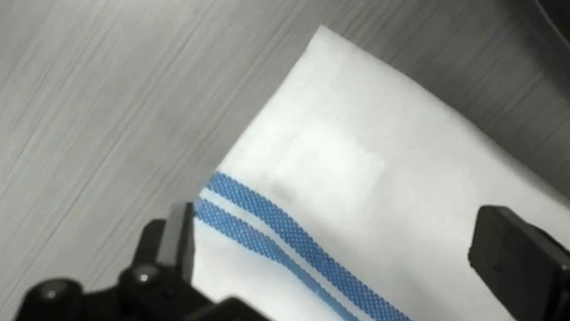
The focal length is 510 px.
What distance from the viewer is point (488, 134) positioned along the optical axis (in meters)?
0.228

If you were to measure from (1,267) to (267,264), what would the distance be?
0.149 meters

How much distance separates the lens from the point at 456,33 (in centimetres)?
21.9

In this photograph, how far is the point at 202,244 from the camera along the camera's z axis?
0.755 feet

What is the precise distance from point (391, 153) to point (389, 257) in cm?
4.7

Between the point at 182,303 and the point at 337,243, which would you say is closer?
the point at 182,303

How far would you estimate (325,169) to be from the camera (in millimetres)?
218

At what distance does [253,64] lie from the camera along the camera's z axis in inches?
8.97

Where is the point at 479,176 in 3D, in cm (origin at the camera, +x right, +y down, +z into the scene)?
(7.8, 0.6, 21.6)

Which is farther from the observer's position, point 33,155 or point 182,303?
point 33,155

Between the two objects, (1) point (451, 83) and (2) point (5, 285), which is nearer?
(1) point (451, 83)

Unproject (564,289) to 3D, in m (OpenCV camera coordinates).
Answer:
(0.066, 0.031, 0.129)

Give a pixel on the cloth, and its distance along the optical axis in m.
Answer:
(382,142), 0.214 m

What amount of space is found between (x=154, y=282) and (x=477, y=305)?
0.169 m

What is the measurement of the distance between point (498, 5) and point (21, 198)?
238mm

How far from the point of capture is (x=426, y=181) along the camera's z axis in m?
0.220

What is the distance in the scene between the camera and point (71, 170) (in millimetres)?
246

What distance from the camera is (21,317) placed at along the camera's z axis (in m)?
0.093
